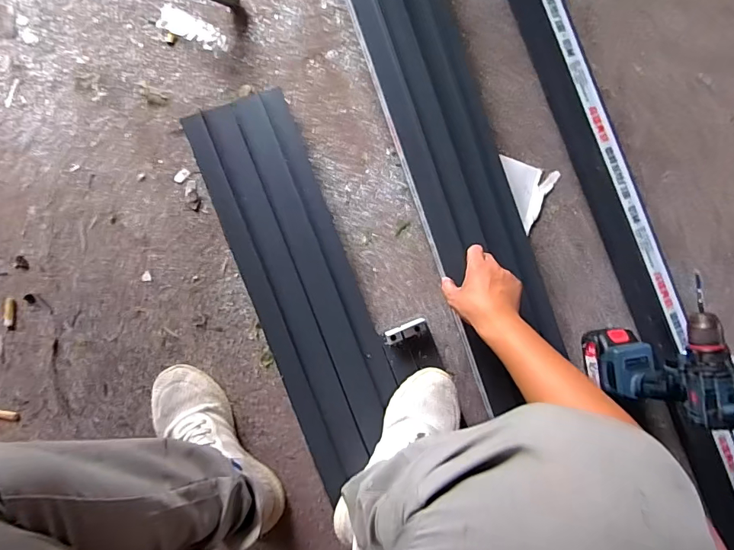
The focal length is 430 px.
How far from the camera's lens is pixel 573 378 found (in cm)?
46.3

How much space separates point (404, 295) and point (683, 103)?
2.153ft

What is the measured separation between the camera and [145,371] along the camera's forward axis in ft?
2.269

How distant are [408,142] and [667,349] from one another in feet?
1.789

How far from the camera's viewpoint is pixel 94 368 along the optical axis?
69.0 centimetres

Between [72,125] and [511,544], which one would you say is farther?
[72,125]

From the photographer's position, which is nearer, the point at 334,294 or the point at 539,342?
the point at 539,342

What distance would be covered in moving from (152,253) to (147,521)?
38.8 cm

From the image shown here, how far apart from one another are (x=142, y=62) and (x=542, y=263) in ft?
2.411

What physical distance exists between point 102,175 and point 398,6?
1.731 feet

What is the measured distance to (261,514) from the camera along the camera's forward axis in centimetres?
62.1

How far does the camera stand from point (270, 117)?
66.3 centimetres

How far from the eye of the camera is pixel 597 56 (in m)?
0.776

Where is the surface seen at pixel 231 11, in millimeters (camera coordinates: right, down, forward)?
(-219, -431, 722)

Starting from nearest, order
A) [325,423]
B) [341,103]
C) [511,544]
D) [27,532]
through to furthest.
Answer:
[511,544] → [27,532] → [325,423] → [341,103]

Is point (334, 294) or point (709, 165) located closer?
point (334, 294)

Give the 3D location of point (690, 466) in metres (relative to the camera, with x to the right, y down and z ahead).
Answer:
(0.578, 0.342, 0.732)

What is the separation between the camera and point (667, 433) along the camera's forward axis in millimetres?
743

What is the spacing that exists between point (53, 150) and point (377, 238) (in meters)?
0.515

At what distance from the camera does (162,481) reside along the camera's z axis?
19.65 inches

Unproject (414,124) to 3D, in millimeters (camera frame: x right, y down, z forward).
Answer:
(75, -232, 660)

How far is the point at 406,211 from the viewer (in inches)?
28.53

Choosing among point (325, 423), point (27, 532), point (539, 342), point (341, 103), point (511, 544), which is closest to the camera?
point (511, 544)
